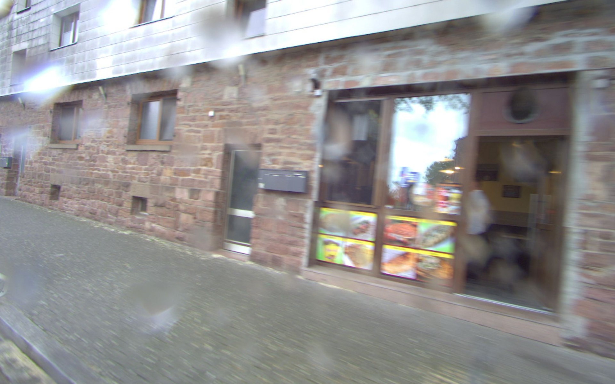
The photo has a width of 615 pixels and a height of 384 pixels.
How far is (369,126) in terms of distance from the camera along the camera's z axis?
5.04 meters

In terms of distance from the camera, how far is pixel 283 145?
5529mm

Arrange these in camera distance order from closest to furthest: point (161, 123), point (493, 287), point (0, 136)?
point (493, 287)
point (161, 123)
point (0, 136)

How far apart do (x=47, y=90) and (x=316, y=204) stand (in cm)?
955

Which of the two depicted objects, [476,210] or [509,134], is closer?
[509,134]

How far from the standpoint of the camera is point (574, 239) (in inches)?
138

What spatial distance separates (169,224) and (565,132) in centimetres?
688

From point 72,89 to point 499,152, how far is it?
1258cm

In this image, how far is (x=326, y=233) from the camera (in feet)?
17.5

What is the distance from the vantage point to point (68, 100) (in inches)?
363

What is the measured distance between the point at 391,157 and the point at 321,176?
1.15 m

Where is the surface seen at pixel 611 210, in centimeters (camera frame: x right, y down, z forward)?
(333, 11, 347)

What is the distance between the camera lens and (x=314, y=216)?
528 centimetres

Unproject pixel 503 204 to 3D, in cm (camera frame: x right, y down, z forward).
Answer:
(568, 12, 921)

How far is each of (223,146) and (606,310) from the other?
6.03 m

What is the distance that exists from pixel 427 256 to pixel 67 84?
10.2 metres

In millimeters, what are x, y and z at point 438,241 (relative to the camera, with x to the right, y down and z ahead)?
(1838, 556, 4498)

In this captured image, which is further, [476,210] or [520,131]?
[476,210]

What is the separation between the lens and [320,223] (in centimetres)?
536

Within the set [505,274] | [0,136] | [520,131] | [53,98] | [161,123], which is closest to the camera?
[520,131]

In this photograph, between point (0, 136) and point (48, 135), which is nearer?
point (48, 135)

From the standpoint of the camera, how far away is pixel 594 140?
354 centimetres

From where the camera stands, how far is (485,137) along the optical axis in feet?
14.0
